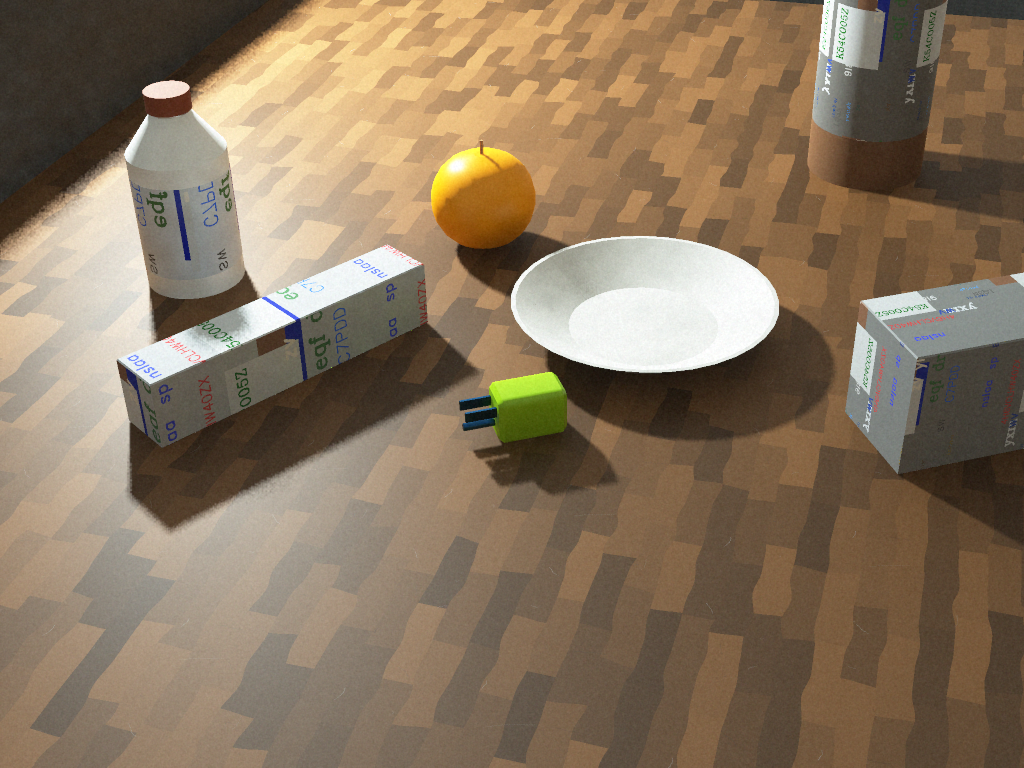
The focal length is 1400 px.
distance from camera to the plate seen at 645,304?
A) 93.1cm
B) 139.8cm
A
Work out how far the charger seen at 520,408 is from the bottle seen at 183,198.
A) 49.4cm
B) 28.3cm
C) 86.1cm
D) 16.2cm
B
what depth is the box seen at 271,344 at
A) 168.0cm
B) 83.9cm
B
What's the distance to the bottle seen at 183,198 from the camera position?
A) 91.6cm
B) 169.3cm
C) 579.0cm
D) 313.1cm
A
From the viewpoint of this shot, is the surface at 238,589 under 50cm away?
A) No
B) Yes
A
